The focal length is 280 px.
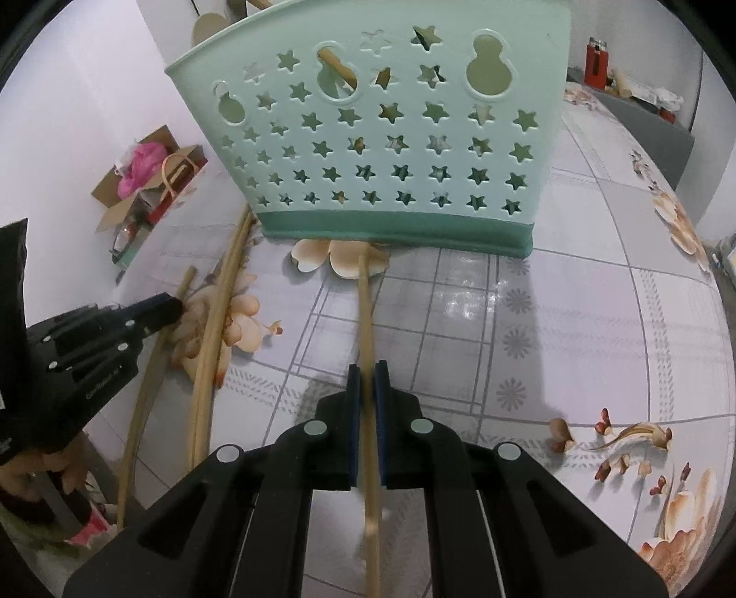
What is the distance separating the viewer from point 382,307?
15.0cm

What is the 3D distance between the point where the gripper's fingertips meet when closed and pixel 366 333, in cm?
2.5

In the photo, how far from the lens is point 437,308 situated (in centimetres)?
14.2

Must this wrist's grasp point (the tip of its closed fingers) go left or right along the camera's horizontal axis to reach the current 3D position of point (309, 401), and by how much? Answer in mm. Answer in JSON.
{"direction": "left", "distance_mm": 29}

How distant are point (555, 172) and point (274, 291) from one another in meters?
0.238

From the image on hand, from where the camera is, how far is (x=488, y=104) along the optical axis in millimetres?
81

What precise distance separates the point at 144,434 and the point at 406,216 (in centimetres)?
22.4

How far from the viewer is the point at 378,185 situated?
0.448 ft

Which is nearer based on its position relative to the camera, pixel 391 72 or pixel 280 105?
pixel 391 72

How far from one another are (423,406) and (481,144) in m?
0.118

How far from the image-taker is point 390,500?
10.0cm

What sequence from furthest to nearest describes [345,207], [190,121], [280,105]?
1. [190,121]
2. [345,207]
3. [280,105]

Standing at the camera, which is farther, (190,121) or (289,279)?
(190,121)

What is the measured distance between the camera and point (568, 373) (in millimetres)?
108

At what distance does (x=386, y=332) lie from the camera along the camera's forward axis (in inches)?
5.58

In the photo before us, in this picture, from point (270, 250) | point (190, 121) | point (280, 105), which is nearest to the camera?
point (280, 105)

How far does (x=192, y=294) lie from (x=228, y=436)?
11.5 centimetres

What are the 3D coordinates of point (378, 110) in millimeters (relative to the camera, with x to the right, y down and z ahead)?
(5, -80, 98)

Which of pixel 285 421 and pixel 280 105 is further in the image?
pixel 285 421

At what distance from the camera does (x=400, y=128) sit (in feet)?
0.339

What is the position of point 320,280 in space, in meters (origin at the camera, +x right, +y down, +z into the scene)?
(-0.027, -0.014, 0.167)

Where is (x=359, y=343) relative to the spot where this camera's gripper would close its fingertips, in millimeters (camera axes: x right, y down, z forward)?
(-4, -16, 12)

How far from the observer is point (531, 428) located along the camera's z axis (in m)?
0.101

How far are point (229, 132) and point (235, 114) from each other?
0.014 m

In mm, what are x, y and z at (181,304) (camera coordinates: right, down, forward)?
(-137, 1, 179)

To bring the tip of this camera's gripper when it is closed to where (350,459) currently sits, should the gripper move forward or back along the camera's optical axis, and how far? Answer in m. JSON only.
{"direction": "back", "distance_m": 0.060}

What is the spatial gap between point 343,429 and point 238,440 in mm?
83
